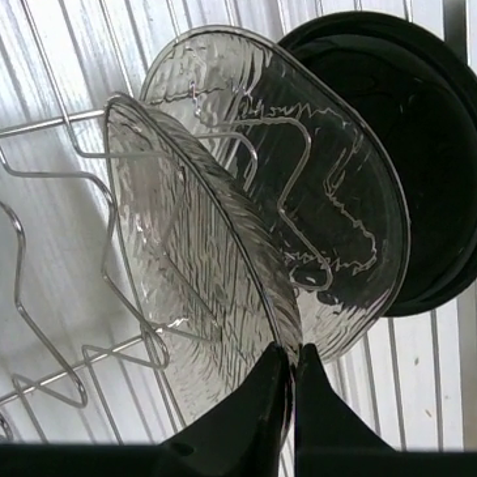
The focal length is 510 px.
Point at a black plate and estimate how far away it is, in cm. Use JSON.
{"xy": [422, 99], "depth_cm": 21.8}
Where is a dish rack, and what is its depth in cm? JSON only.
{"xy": [39, 350], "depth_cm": 25.8}
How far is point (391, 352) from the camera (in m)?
0.436
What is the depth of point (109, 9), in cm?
24.0
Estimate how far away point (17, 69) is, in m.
0.223
